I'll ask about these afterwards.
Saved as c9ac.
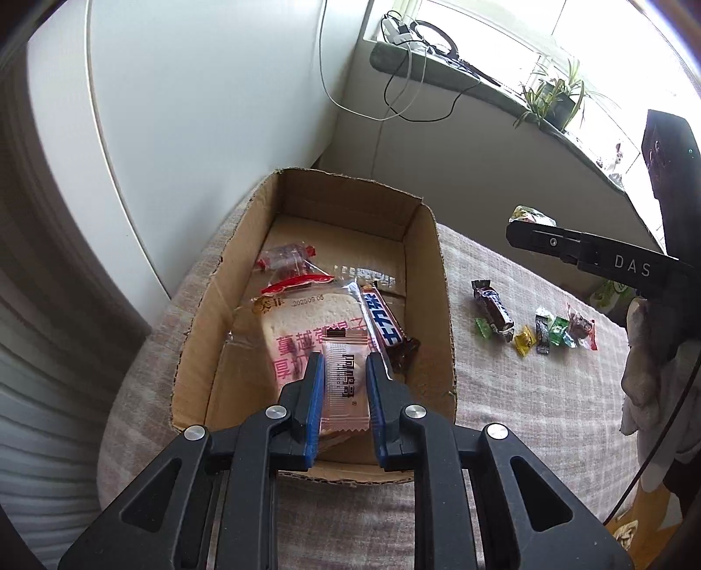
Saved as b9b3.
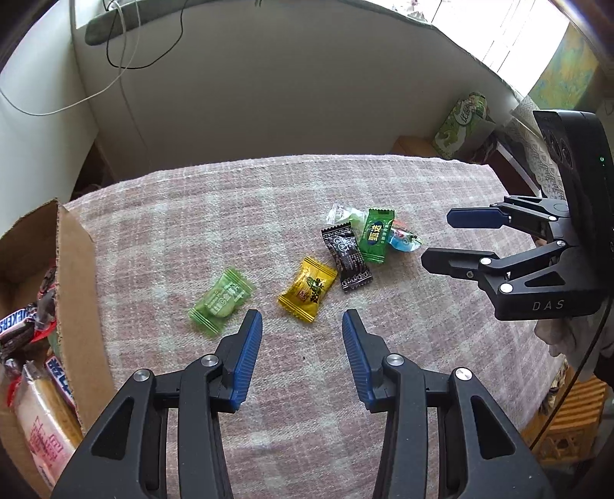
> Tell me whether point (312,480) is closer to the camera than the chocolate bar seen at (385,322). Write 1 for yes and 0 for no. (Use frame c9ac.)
1
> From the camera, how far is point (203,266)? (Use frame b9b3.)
About 16.7 centimetres.
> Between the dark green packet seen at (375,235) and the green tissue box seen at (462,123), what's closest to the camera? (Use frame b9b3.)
The dark green packet is the nearer one.
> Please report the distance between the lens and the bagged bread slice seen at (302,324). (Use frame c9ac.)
Maybe 18.2 centimetres.
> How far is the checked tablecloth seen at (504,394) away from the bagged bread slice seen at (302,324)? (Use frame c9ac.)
My estimate is 22.3 centimetres.
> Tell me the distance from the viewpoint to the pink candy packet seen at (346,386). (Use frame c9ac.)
Its depth is about 11.0 centimetres.
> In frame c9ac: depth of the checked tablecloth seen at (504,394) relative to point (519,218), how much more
The gap is 8.4 centimetres.
